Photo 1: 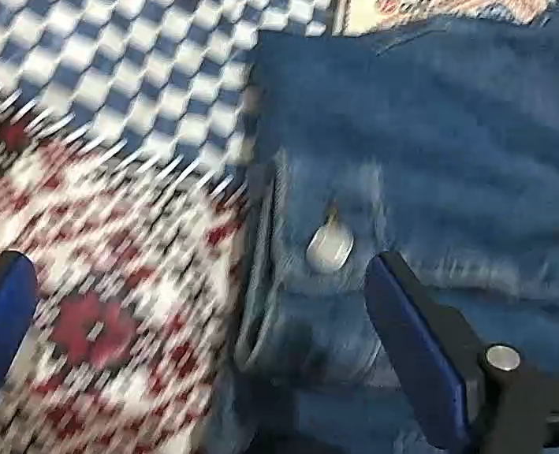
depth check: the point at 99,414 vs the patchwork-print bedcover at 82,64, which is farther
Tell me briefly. The patchwork-print bedcover at 82,64, by depth.
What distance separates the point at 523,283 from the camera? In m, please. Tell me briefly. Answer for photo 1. Around 0.217 m.
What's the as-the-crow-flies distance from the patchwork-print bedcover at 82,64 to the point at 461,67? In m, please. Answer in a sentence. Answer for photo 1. They're about 0.211 m apart.
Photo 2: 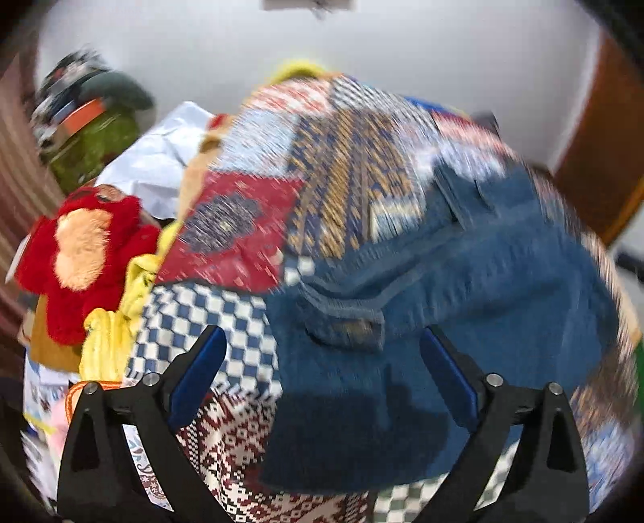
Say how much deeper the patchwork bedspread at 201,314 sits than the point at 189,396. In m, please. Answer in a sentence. The patchwork bedspread at 201,314 sits 0.148 m further back.
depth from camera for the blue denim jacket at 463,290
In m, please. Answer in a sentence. The blue denim jacket at 463,290 sits about 0.201 m away.
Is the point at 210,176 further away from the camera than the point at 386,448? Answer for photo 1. yes
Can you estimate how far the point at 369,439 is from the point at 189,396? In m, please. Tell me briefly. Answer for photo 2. Roughly 0.140 m in a straight line.
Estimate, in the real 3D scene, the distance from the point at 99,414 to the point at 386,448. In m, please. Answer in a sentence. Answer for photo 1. It comes to 0.116 m.
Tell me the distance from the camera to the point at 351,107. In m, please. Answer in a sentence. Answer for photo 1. I'd estimate 0.233 m.
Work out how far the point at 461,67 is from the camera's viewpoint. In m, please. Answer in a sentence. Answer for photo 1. That's 0.259 m.
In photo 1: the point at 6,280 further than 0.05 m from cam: yes
